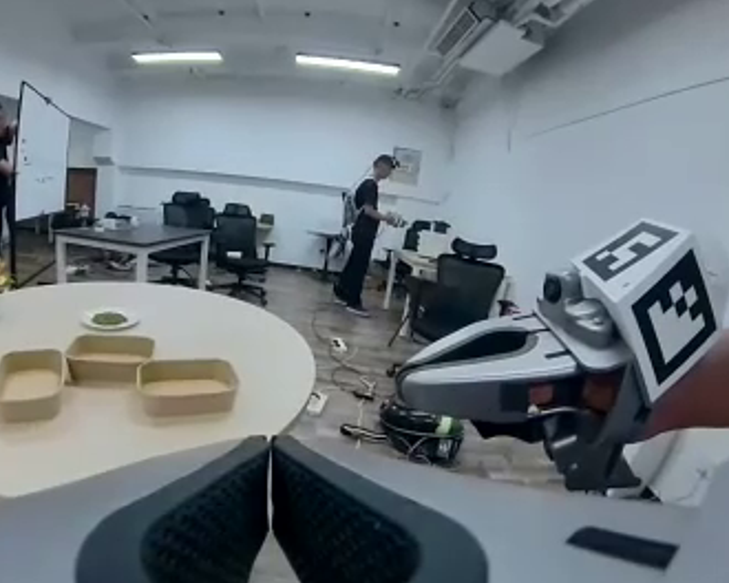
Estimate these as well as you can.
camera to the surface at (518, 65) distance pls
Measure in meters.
3.42 m
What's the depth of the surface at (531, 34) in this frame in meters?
2.61 m
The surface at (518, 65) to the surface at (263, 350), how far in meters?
4.32 m
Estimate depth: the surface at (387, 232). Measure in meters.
4.83 m
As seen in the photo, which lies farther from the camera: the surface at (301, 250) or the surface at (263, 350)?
the surface at (301, 250)
